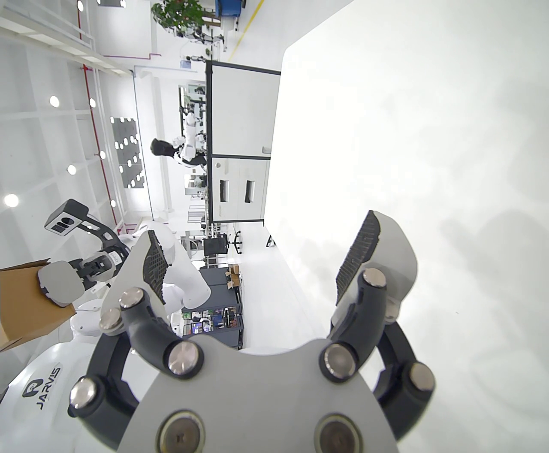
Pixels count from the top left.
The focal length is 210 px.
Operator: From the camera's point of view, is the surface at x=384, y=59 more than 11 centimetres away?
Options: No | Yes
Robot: Yes
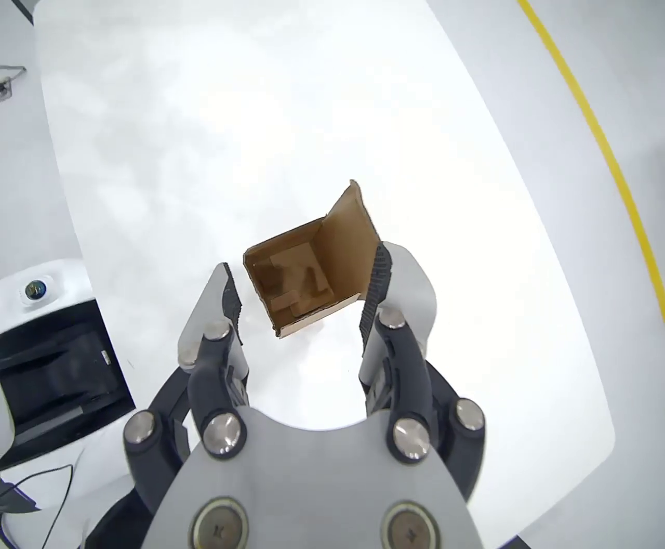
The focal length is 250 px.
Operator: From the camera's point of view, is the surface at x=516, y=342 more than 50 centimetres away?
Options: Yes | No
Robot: No
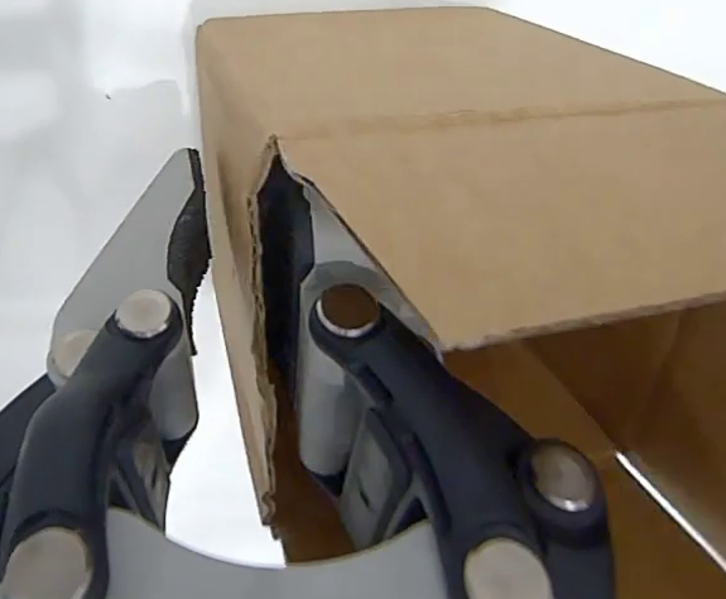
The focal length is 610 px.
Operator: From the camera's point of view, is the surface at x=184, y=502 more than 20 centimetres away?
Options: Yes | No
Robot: Yes
